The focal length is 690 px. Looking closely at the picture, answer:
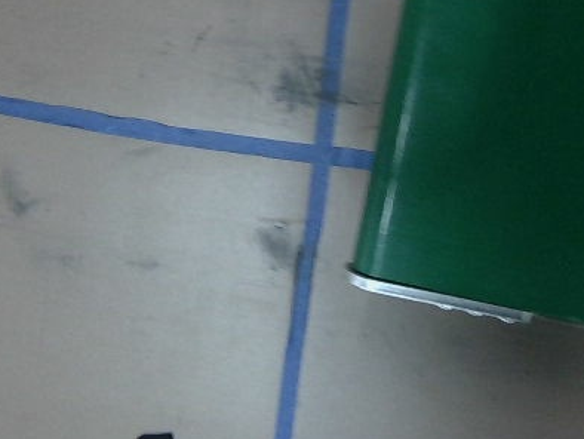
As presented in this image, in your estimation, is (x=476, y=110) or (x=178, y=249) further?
(x=178, y=249)

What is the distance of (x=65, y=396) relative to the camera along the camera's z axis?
418 mm

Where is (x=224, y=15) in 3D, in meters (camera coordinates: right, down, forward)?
(-0.035, -0.106, 0.356)

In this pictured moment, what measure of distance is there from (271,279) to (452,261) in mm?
117

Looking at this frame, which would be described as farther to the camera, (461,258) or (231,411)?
(231,411)

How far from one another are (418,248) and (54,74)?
21.7 cm

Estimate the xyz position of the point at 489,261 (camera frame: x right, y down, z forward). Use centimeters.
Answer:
(8.8, 1.9, 30.3)

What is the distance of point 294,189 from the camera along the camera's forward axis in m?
0.372

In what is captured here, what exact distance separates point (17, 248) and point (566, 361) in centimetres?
31.6

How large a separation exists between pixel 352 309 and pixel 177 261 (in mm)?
102

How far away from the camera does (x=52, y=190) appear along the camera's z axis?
0.389 metres

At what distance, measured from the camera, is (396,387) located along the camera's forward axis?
0.392 m

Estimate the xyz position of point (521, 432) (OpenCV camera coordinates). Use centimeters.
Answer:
(13.1, 12.2, 39.0)

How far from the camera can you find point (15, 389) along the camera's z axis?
0.421 m

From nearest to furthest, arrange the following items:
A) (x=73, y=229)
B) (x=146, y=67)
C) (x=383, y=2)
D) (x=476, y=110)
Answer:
(x=476, y=110) < (x=383, y=2) < (x=146, y=67) < (x=73, y=229)

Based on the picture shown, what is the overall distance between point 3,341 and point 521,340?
298 millimetres

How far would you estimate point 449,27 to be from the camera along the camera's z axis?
0.925 ft

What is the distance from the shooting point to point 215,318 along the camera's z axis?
0.395 m

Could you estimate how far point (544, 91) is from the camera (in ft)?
0.931

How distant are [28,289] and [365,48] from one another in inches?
9.26

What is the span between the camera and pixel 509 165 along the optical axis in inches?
11.52

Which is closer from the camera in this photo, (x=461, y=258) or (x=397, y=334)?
(x=461, y=258)

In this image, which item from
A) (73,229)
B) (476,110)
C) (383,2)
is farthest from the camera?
(73,229)
